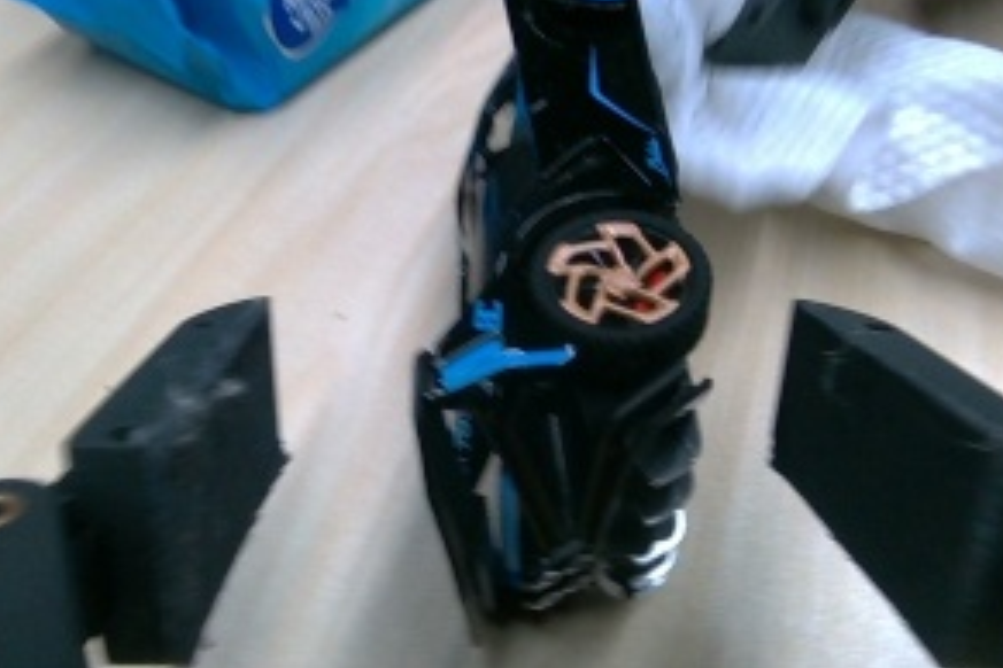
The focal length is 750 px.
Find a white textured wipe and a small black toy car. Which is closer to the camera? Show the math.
White textured wipe: pixel (987, 153), depth ≈ 14.5 cm
Small black toy car: pixel (560, 390), depth ≈ 7.6 cm
Compare the depths: 7.6 < 14.5
Closer: small black toy car
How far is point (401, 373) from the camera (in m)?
0.17
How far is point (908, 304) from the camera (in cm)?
15.9
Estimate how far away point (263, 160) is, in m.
0.23
